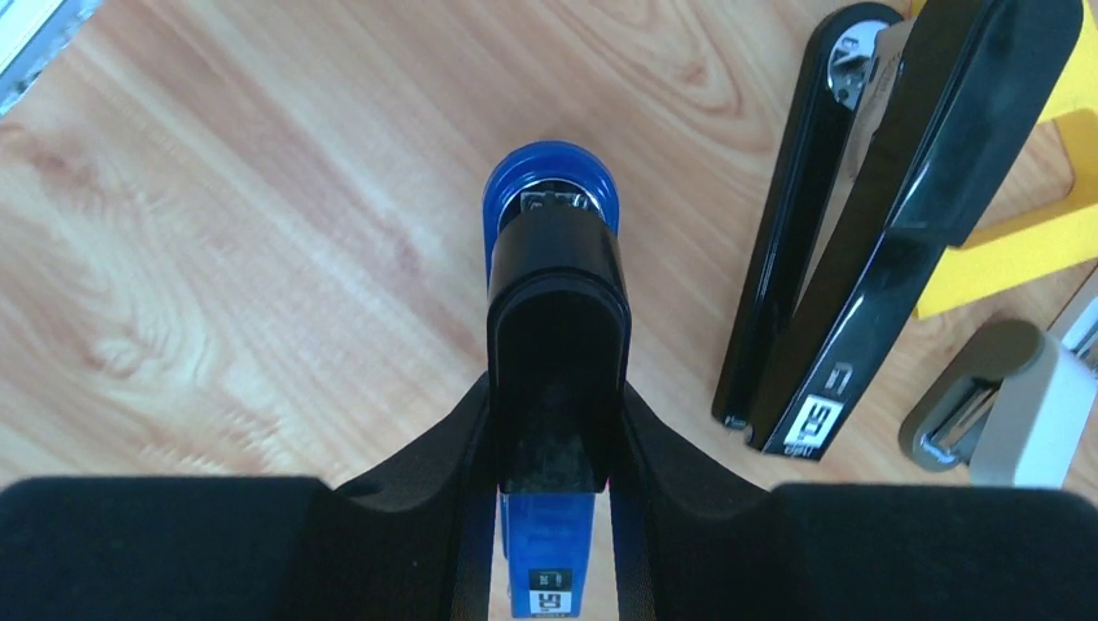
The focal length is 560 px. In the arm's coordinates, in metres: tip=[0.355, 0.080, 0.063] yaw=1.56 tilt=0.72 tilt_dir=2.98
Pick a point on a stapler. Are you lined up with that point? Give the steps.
Stapler: pixel (894, 162)
Spot straight below the gripper: (556, 385)
Error right in the image ≈ 0.086 m
Error up in the image ≈ 0.061 m
Image right, in the arm's axes = (cos(yaw), sin(yaw)) = (cos(1.56), sin(1.56)) = (0.011, 1.000)
Image up, in the arm's axes = (-sin(yaw), cos(yaw)) = (-1.000, 0.011)
Move = error right × image right + error up × image up = 0.086 × (0.011, 1.000) + 0.061 × (-1.000, 0.011) = (-0.060, 0.087) m
Goal = tip + move = (0.355, 0.080) + (-0.060, 0.087) = (0.295, 0.167) m
Length of the move = √((-0.060)² + 0.087²) = 0.106 m
Lined up (within 0.02 m)? 0.106 ≥ 0.02, so no
